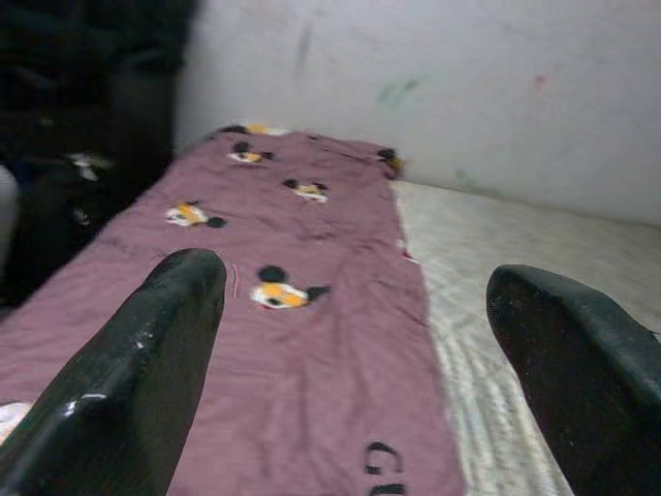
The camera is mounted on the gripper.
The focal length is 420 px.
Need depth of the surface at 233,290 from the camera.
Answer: ~27in.
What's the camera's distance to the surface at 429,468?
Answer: ~18in.
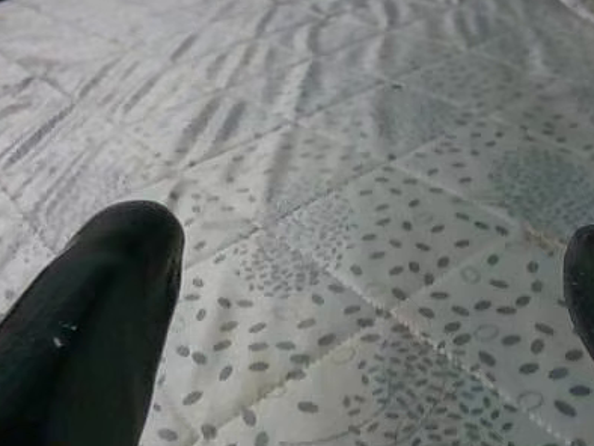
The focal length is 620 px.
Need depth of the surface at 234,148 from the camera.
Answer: ~18in.
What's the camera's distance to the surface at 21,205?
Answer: ~17in.
